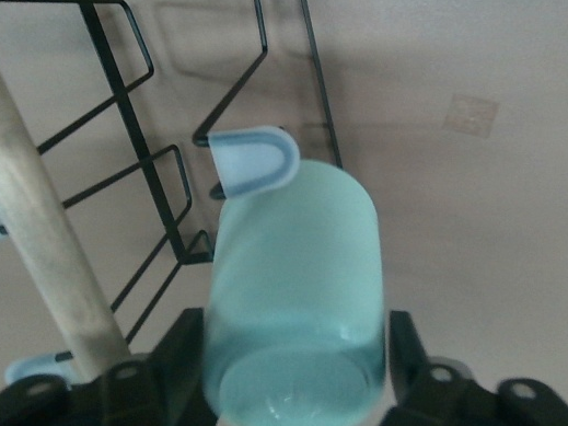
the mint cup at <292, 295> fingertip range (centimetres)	4.4
